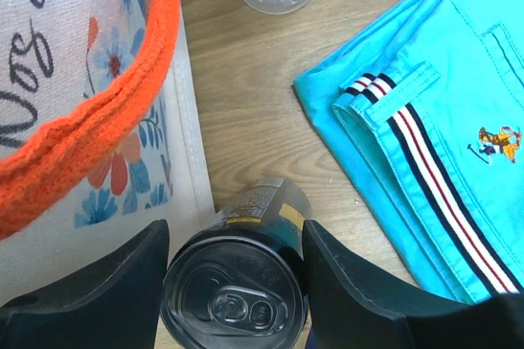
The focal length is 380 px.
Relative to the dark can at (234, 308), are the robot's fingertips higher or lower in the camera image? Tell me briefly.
In the camera image, the robot's fingertips appear higher than the dark can at (234, 308).
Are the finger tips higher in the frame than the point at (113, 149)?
No.
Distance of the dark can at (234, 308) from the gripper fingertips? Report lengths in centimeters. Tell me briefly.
The dark can at (234, 308) lies roughly 3.1 cm from the fingertips.
